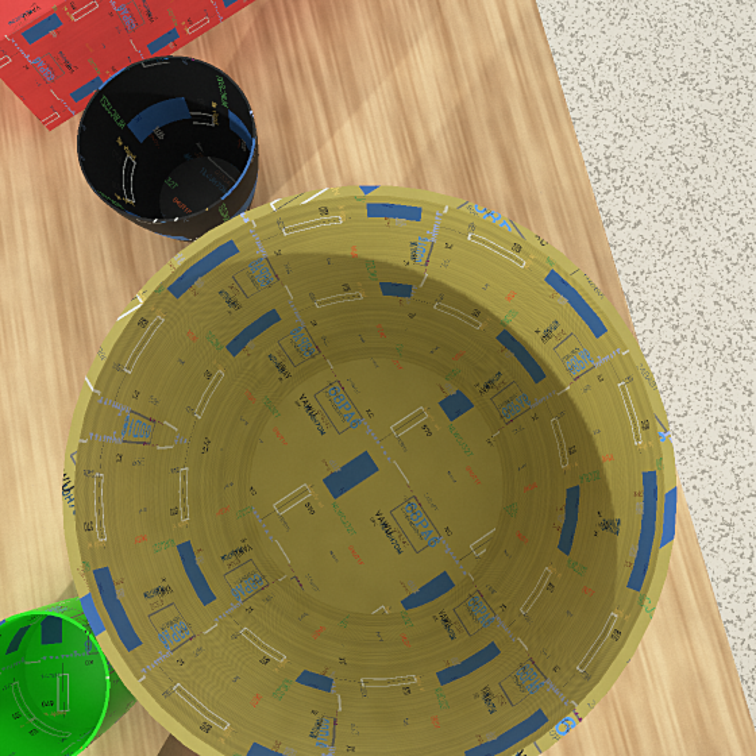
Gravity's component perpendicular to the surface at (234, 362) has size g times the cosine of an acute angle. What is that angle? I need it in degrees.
77

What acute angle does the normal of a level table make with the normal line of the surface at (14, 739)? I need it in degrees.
90

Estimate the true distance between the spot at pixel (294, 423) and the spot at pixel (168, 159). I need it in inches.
6.6

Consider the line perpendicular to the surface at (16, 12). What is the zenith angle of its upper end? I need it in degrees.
0

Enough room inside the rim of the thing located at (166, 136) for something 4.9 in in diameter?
No.

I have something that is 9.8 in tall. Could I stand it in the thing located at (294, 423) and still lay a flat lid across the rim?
No.

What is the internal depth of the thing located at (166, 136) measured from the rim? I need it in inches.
2.7

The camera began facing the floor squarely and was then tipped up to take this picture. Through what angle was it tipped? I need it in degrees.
10

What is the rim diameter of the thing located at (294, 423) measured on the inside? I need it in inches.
7.5

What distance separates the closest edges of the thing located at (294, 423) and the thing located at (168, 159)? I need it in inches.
2.1

